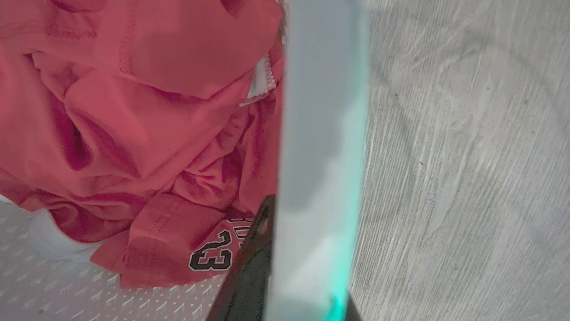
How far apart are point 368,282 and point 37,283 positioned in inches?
11.26

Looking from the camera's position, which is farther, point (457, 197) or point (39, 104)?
point (457, 197)

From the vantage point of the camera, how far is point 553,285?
0.22 meters

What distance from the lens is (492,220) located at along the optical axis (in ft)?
0.71

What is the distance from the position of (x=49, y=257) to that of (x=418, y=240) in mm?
324

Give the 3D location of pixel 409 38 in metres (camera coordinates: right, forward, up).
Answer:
(0.093, 0.184, 0.091)

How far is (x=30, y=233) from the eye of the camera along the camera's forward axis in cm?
19.9

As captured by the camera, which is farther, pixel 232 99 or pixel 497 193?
pixel 497 193

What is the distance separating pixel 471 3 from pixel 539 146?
0.13 meters

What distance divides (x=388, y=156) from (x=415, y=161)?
2.3 centimetres

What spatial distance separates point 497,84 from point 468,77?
2.3 cm

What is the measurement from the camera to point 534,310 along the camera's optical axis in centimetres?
22.7

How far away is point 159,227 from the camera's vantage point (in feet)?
0.59

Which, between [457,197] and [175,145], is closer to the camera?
[175,145]

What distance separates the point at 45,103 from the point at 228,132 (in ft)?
0.40

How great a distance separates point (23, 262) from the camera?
18.8cm

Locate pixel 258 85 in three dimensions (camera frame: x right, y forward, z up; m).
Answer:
(-0.017, 0.158, 0.048)

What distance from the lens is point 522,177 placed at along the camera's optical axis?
0.20 metres

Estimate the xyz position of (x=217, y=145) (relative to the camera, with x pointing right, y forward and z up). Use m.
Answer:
(-0.049, 0.178, 0.011)

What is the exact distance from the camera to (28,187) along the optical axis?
19.4 centimetres

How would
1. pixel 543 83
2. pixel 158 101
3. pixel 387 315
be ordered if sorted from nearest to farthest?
pixel 158 101 < pixel 543 83 < pixel 387 315

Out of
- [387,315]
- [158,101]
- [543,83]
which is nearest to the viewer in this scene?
[158,101]

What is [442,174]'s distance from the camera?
214mm
